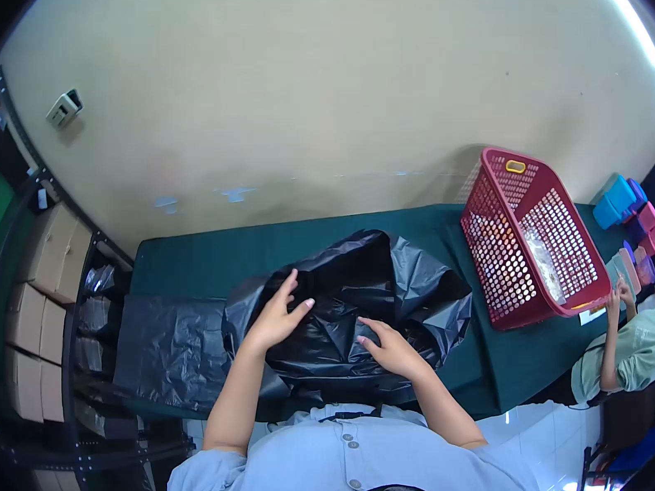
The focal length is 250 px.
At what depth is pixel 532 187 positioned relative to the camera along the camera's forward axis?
2.490 feet

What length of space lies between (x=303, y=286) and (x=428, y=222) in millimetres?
520

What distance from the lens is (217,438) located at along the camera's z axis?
0.30m

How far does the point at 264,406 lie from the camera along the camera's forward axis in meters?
0.57

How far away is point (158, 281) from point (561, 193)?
1.52 meters

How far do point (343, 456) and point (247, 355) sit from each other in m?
0.20

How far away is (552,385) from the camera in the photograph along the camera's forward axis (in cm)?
59.7

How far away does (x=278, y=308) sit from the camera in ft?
1.35

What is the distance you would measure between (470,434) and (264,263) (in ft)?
2.44

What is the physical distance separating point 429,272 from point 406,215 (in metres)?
0.41

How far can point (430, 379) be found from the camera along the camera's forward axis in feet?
1.19

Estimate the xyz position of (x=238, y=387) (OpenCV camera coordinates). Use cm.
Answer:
(-14.0, 22.0, 33.4)

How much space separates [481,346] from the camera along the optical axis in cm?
65.1

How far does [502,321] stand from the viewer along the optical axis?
0.61 m

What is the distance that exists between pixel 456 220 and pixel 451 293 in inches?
18.10

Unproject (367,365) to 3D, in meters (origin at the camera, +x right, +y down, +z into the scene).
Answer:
(0.088, 0.267, 0.517)

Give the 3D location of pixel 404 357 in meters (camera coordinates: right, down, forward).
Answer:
(0.133, 0.195, 0.397)

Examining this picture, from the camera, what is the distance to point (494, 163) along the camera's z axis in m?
0.69
